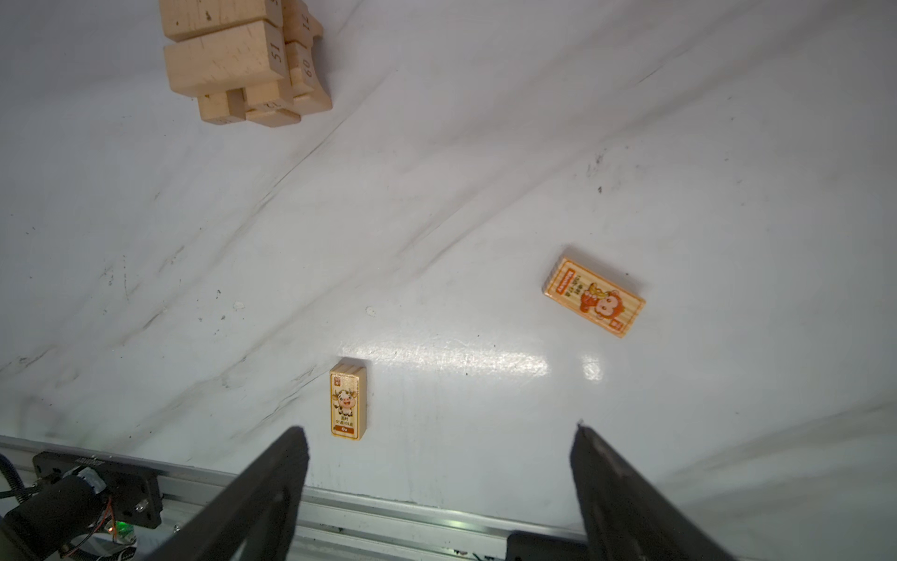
Looking at this image, which object is closer to the gripper's fingertips: the tower or the monkey-print block at (x=593, y=297)?
Answer: monkey-print block
From the camera's view, compared with the monkey-print block at (x=593, y=297), is the ox-printed wood block at (x=347, y=398) right or left?
Answer: left
On screen, must the tower move down or up to reach the ox-printed wood block at (x=347, y=398)?
Answer: down
Benchmarked against the tower, is the ox-printed wood block at (x=347, y=398) farther or closer from the viewer's standpoint?
Answer: farther
